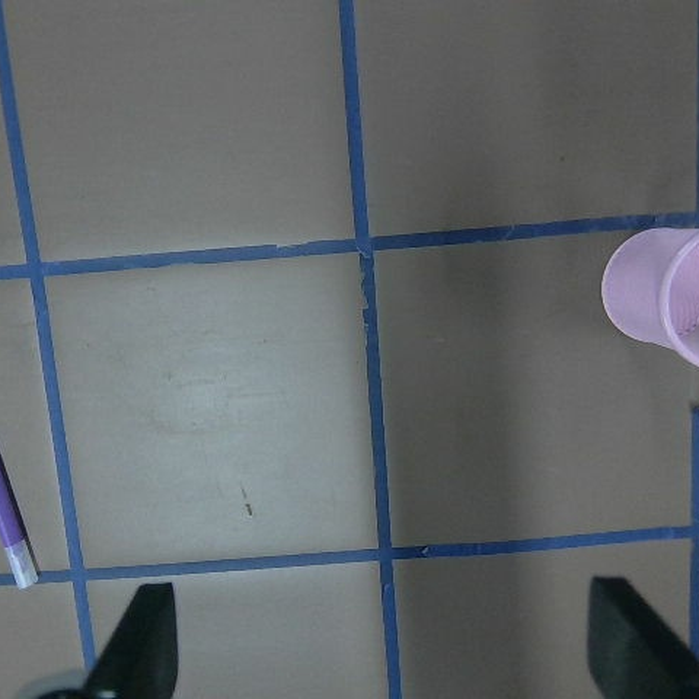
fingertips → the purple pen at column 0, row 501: 44 cm.
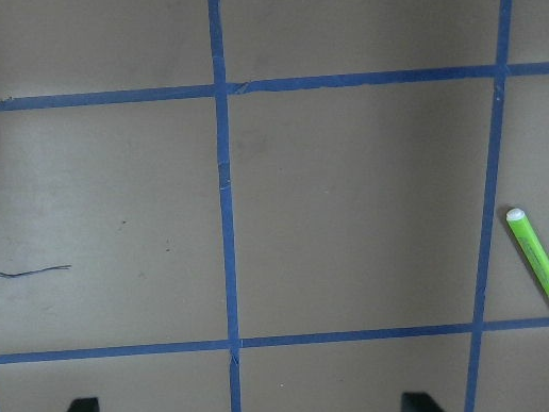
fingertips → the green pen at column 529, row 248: 40 cm.
